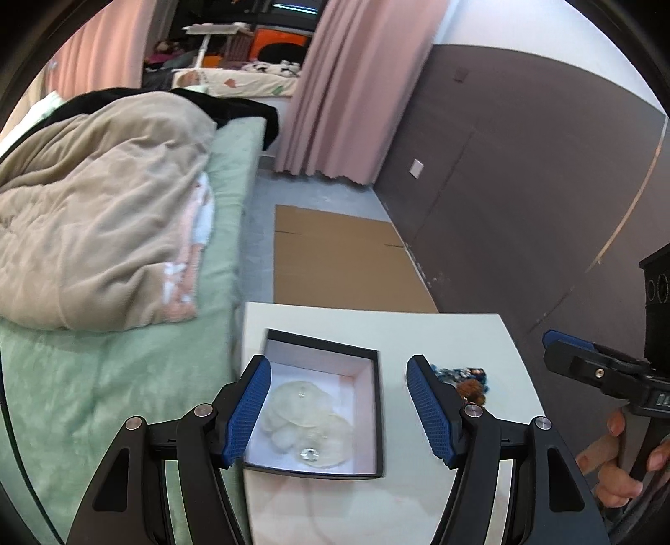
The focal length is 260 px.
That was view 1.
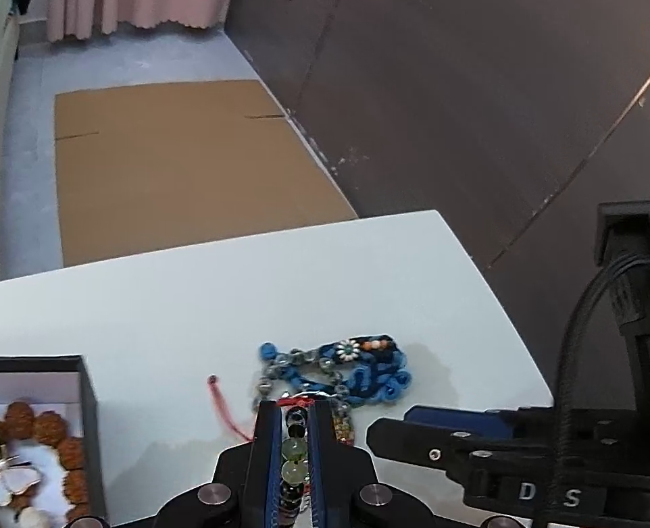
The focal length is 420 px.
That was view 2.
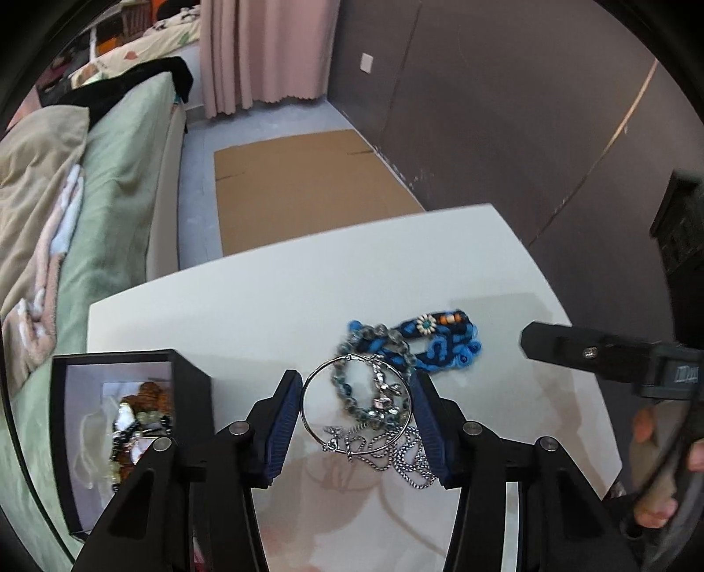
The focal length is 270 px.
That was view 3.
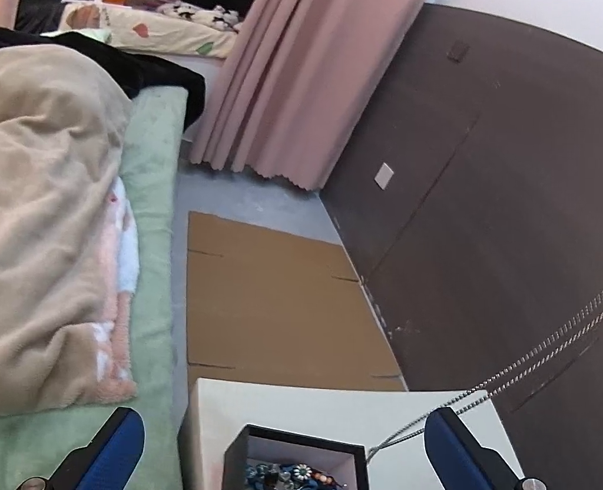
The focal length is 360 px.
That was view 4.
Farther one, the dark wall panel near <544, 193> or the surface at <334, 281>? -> the surface at <334, 281>
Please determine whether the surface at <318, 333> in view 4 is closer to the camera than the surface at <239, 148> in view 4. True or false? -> true
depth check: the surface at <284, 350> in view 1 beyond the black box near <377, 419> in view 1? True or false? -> true
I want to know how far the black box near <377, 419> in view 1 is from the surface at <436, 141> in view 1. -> 131.5 cm
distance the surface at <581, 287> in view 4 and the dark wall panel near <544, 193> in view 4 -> 26.7 cm
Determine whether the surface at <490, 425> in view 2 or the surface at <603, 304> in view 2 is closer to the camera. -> the surface at <490, 425> in view 2
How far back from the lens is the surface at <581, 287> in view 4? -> 65.0 cm
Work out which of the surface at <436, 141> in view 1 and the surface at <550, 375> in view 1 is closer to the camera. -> the surface at <550, 375> in view 1
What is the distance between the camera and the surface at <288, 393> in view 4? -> 34.2 cm
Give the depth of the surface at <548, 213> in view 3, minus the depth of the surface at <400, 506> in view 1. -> 29.8 cm
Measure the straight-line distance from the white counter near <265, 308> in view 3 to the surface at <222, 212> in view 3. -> 76.6 cm
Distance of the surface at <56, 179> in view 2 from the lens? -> 79.6 cm
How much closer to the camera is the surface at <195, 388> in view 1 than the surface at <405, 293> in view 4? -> 98.1 cm
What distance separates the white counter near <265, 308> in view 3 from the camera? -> 18.6 cm
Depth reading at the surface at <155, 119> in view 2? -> 102.6 cm
